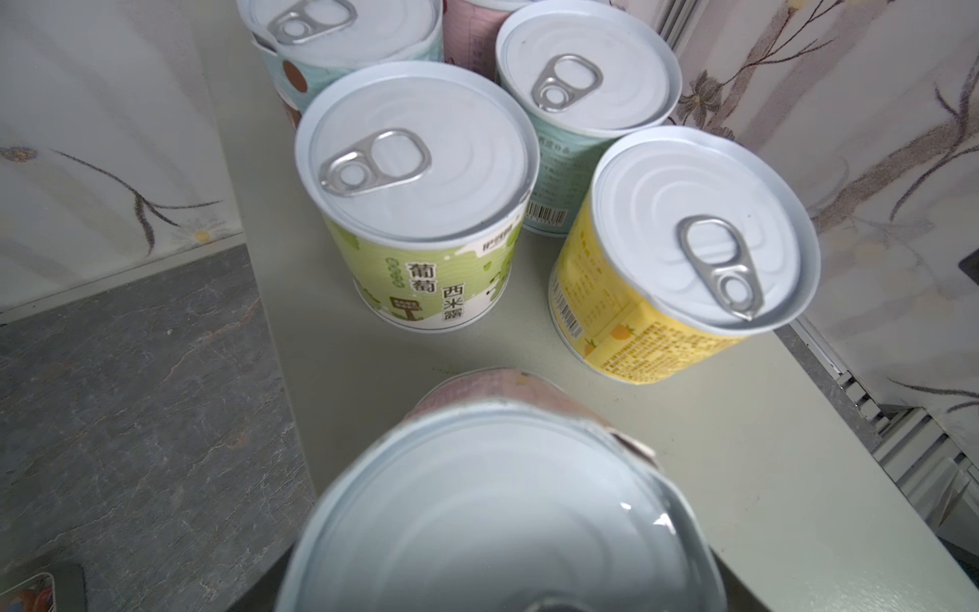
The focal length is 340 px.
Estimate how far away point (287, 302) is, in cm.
14.6
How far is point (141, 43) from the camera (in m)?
0.347
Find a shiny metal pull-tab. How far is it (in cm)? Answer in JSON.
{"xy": [732, 283], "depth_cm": 10.3}
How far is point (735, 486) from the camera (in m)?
0.138
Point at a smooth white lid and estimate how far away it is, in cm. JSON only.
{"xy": [586, 28], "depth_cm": 14.4}
